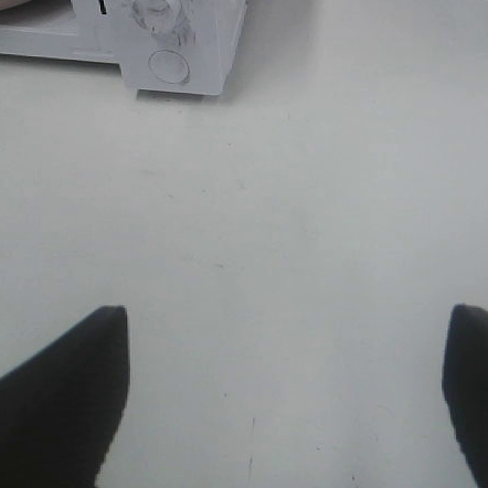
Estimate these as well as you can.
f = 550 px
1. Calculate the gripper-frame translation, excluding approach, that aligns the gripper with the white microwave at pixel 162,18. Answer in mm. Answer in JSON. Count left and up as positive.
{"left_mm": 93, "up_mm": 51}
2. wrist camera vertical offset from the gripper axis to the round button at pixel 168,65
Answer in mm. Answer in JSON. Positive means up.
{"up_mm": 9}
3. Would the gripper have to move left or right to meet the round button at pixel 168,65? Answer in JSON.
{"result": "left"}
4. How far is it, along the gripper's heading, from the fingertips to the white microwave in mm? Answer in JSON.
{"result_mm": 365}
5. Is the round button at pixel 168,65 still farther away than 930 millimeters along the line the tool tip is pointing? Answer in JSON.
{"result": false}
